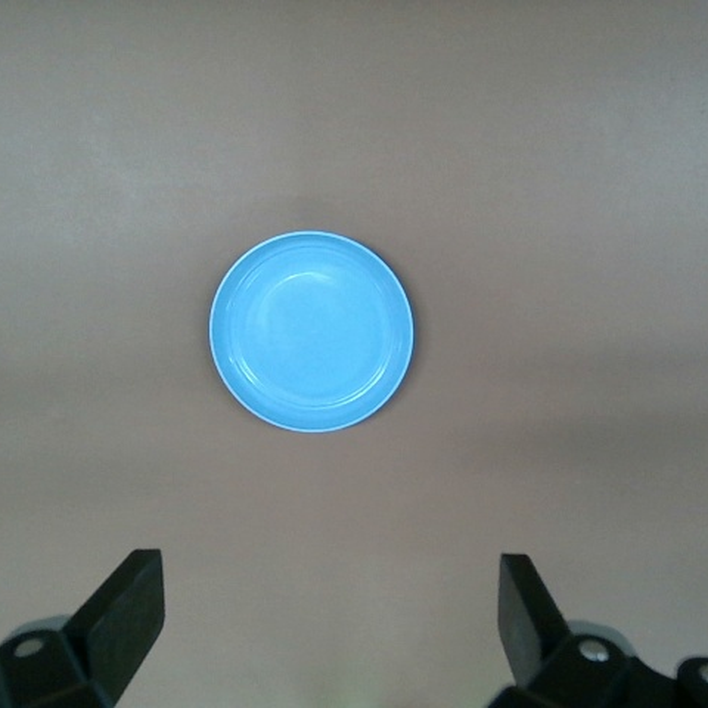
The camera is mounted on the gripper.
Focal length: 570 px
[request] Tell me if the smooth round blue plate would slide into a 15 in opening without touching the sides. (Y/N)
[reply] Y.
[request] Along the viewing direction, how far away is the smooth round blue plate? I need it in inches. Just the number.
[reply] 22.8
